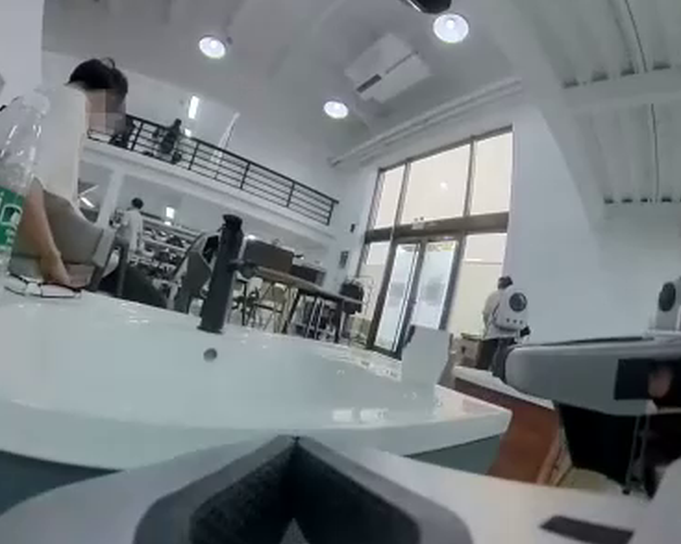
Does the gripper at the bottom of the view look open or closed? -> Closed, with its tips together
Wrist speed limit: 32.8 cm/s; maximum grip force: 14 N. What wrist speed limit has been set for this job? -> The wrist speed limit is set to 32.8 cm/s.
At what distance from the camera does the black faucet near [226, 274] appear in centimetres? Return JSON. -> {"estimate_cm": 42.6}
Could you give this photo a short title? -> Sink in a bright, high-ceilinged workspace
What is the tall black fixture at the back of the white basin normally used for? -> It is a faucet, used to run water into the sink.
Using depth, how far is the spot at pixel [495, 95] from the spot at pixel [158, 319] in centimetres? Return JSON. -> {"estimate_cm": 570.9}
